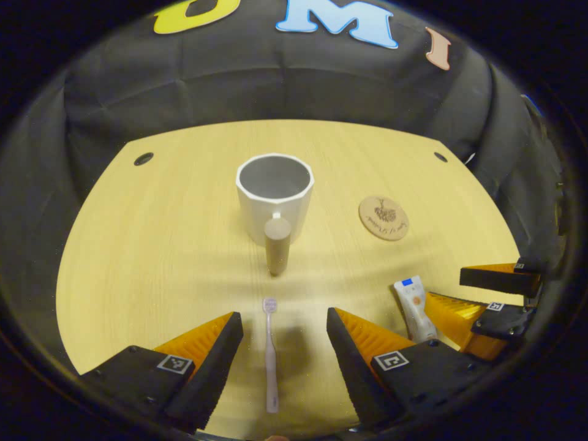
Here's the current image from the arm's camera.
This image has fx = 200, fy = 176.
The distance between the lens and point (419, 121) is 56.2 cm.
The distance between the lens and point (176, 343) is 7.6 cm.
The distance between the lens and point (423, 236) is 29.3 cm.
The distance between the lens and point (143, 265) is 21.5 cm.
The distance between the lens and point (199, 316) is 18.3 cm.
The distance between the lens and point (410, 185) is 37.5 cm.
